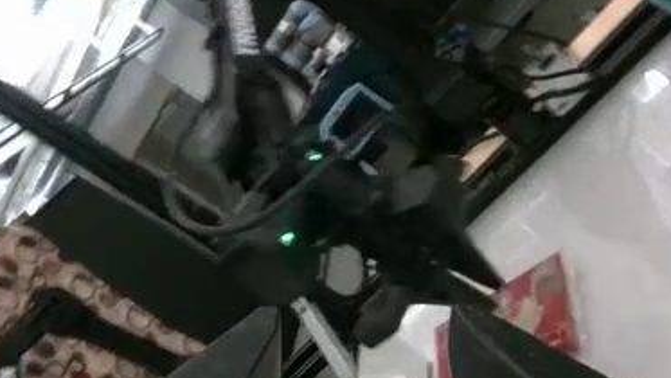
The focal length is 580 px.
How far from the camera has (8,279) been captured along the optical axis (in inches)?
100.27

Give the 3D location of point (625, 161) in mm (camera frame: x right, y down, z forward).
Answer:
(268, -25, 556)

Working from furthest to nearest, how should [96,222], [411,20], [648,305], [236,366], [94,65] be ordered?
[94,65], [96,222], [411,20], [648,305], [236,366]

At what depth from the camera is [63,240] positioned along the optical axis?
2.92 meters

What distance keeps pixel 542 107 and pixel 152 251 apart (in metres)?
2.88

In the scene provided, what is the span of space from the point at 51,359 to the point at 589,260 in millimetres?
2499

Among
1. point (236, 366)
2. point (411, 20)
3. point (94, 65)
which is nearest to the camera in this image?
point (236, 366)

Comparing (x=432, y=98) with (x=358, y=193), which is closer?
(x=358, y=193)

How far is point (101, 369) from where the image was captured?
2.52 meters

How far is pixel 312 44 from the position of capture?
2.74 meters

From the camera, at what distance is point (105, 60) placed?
16.165ft

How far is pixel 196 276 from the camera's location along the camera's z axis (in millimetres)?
3298

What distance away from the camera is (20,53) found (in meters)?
4.17

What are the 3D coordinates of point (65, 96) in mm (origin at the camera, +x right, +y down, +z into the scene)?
(-2231, -761, 4745)

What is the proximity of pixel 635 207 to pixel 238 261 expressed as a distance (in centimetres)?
33.9

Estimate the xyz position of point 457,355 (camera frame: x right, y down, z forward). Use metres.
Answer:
(0.021, 0.029, 0.100)

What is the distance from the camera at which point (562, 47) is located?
79.8cm

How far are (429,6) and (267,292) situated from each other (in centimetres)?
310.4

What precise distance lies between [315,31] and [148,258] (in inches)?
59.96

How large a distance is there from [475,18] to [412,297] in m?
2.90

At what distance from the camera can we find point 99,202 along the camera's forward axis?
3288mm

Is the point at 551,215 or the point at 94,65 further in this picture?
the point at 94,65

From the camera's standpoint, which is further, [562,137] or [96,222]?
[96,222]
